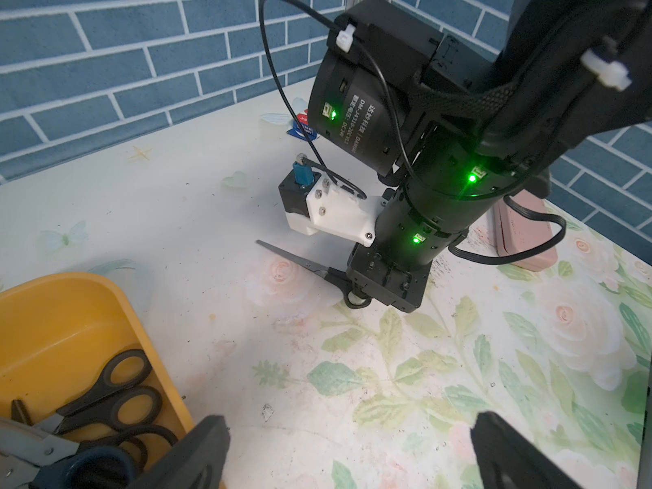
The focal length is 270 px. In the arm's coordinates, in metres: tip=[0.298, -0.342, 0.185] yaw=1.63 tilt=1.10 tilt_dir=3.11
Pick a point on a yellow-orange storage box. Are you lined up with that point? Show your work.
Yellow-orange storage box: at (51, 283)
Going straight down, the gripper lands at: (314, 447)
Gap right in the picture ≈ -0.209 m
Gap up in the picture ≈ 0.093 m
Picture right, in the arm's axes = (cos(yaw), sin(yaw)) = (cos(1.63), sin(1.63)) = (-0.059, 0.998)
Picture up, in the arm's axes = (-sin(yaw), cos(yaw)) = (-0.998, -0.059)
Move = gap right · picture right + gap up · picture up = -0.209 · (-0.059, 0.998) + 0.093 · (-0.998, -0.059) = (-0.080, -0.214) m
New position = tip + move = (0.298, -0.342) + (-0.080, -0.214) = (0.218, -0.556) m
Distance to move = √((-0.080)² + (-0.214)²) = 0.228 m
Lined up (within 0.02 m)? 0.228 ≥ 0.02, so no
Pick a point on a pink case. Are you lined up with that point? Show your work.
Pink case: at (521, 236)
Going straight down, the gripper lands at: (314, 447)
Gap right in the picture ≈ 0.259 m
Gap up in the picture ≈ 0.222 m
Picture right, in the arm's axes = (cos(yaw), sin(yaw)) = (cos(1.63), sin(1.63)) = (-0.059, 0.998)
Picture up, in the arm's axes = (-sin(yaw), cos(yaw)) = (-0.998, -0.059)
Move = gap right · picture right + gap up · picture up = 0.259 · (-0.059, 0.998) + 0.222 · (-0.998, -0.059) = (-0.237, 0.245) m
New position = tip + move = (0.298, -0.342) + (-0.237, 0.245) = (0.061, -0.097) m
Distance to move = √((-0.237)² + 0.245²) = 0.341 m
Lined up (within 0.02 m)? 0.341 ≥ 0.02, so no
